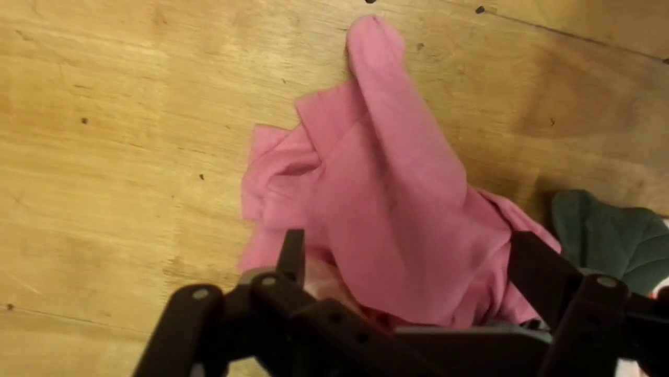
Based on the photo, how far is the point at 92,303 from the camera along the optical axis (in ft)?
1.030

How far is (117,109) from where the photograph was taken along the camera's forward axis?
0.281m

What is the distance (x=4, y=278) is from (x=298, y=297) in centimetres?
32.8

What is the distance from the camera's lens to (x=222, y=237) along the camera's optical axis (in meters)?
0.303

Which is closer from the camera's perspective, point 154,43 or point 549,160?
point 154,43

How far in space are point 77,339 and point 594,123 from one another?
448mm

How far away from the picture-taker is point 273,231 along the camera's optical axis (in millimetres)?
295

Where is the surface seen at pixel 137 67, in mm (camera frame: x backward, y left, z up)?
(-275, 142, 88)

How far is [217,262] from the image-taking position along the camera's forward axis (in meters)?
0.308

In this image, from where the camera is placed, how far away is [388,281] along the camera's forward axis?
0.934 ft

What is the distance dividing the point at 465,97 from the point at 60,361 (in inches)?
15.53

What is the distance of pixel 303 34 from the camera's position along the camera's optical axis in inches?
10.70

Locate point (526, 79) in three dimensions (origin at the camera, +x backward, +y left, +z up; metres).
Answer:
(-0.280, -0.139, 0.081)

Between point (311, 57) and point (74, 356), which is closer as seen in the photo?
point (311, 57)

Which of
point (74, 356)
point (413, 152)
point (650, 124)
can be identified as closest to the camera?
point (413, 152)

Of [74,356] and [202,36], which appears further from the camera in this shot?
[74,356]

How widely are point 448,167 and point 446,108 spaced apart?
0.046 m

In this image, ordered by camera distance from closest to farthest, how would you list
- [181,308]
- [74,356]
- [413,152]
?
1. [181,308]
2. [413,152]
3. [74,356]

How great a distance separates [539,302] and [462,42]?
200mm

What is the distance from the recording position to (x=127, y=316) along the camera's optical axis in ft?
1.041

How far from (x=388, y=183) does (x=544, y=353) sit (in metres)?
0.196

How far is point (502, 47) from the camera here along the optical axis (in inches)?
10.84

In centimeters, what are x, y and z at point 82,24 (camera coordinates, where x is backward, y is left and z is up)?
(-26.8, 17.7, 11.6)
